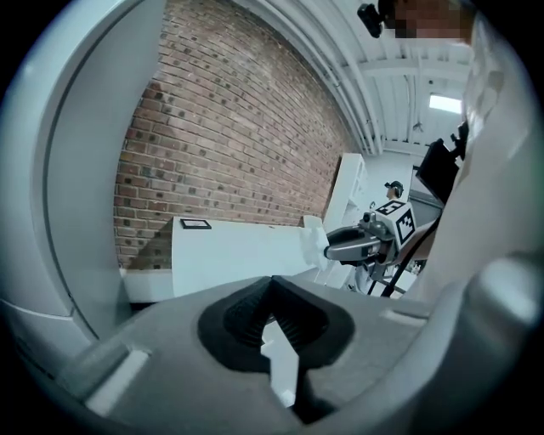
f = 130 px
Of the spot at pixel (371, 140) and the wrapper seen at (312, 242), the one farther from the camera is the spot at pixel (371, 140).
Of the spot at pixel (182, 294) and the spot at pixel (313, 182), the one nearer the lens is the spot at pixel (182, 294).
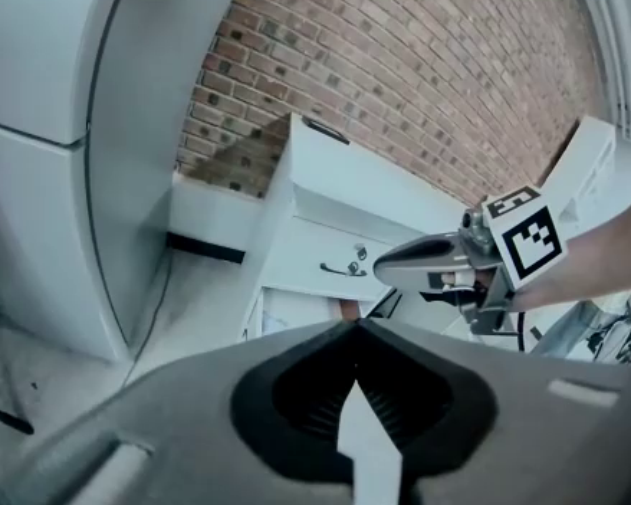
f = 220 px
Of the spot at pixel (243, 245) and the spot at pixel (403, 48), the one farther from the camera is the spot at pixel (243, 245).
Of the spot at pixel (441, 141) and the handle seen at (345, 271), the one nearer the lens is the handle seen at (345, 271).
